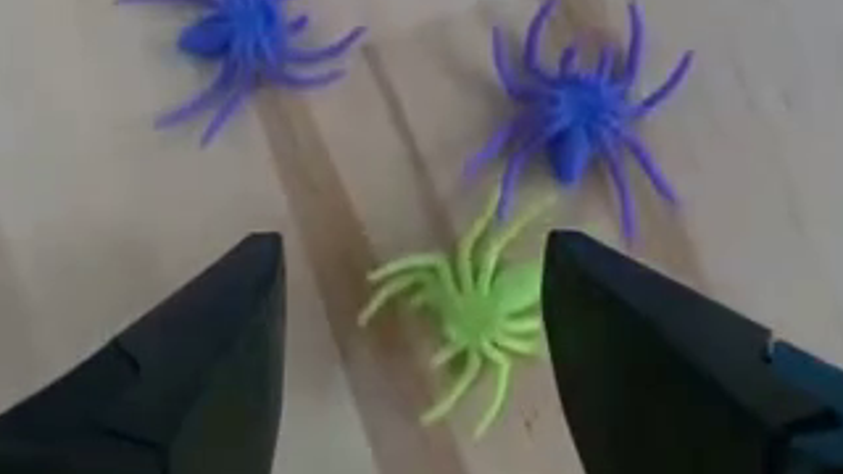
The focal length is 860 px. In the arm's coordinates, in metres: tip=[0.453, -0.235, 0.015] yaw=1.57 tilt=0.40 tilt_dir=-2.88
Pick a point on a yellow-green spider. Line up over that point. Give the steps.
Yellow-green spider: pixel (467, 314)
Spot straight below the gripper: (428, 252)
Error right in the image ~ 0.005 m
Error up in the image ~ -0.009 m
Image right, in the arm's axes = (cos(yaw), sin(yaw)) = (cos(1.57), sin(1.57)) = (0.001, 1.000)
Image up, in the arm's axes = (-sin(yaw), cos(yaw)) = (-1.000, 0.001)
Move = error right * image right + error up * image up = 0.005 * (0.001, 1.000) + (-0.009) * (-1.000, 0.001) = (0.009, 0.005) m
New position = tip + move = (0.453, -0.235) + (0.009, 0.005) = (0.462, -0.230) m
Distance to move = sqrt(0.009**2 + 0.005**2) = 0.010 m
Lined up before moving (within 0.02 m)? 0.010 < 0.02, so yes
